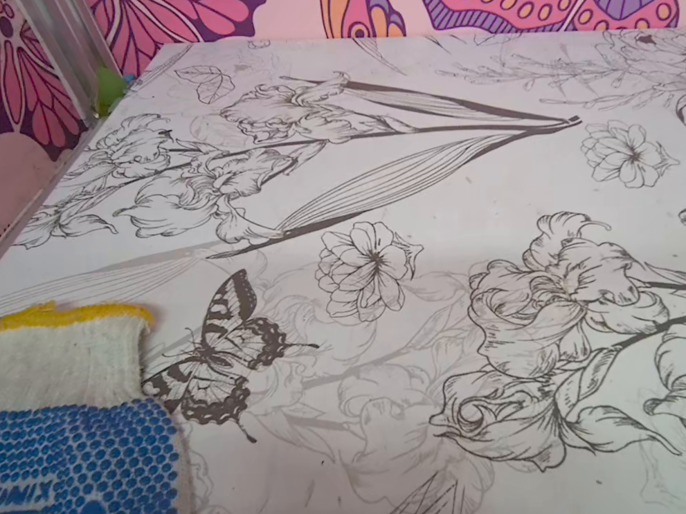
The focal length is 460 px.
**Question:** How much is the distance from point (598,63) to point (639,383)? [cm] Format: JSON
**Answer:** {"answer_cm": 27.0}

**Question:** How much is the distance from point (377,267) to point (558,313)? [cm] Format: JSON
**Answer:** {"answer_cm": 9.2}

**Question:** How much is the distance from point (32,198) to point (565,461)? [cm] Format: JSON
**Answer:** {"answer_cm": 42.6}

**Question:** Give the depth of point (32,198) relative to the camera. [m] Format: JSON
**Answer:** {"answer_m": 0.417}

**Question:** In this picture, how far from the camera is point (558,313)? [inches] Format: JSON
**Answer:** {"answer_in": 7.9}

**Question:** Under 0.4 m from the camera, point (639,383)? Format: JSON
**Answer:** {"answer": true}

